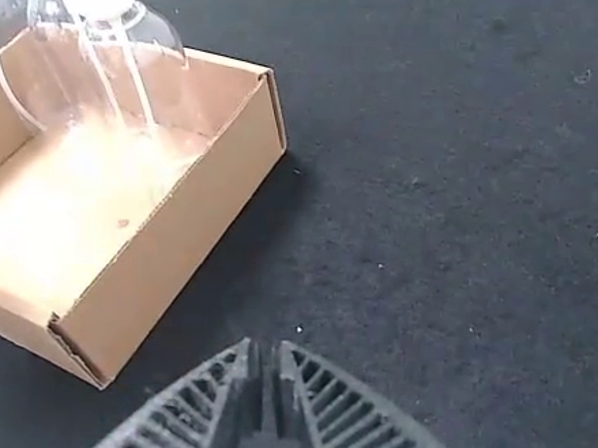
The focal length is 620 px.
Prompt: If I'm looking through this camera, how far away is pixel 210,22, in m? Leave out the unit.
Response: 0.378

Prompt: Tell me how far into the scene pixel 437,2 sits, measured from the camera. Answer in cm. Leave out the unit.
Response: 35.3

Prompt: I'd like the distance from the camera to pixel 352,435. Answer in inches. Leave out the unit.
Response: 3.9

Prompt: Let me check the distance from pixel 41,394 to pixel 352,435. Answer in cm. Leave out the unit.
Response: 18.7

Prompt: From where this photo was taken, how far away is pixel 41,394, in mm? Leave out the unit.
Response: 245

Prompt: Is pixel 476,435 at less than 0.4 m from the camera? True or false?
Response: True

